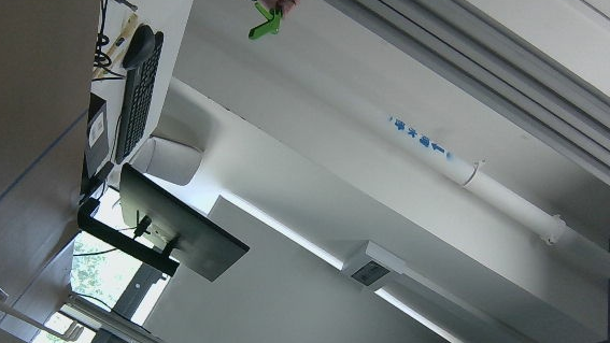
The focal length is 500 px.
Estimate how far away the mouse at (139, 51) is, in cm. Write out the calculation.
Physical span ≈ 9.6 cm
Opposite edges: (132, 68), (149, 27)
Span in the image = √((149 − 132)² + (68 − 27)²) = 44 px
Depth = focal length × physical span / span in the image = 500 × 9.6 / 44 = 109.1 cm
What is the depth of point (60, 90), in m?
0.64
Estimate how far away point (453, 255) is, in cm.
256.7
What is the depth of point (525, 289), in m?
2.56
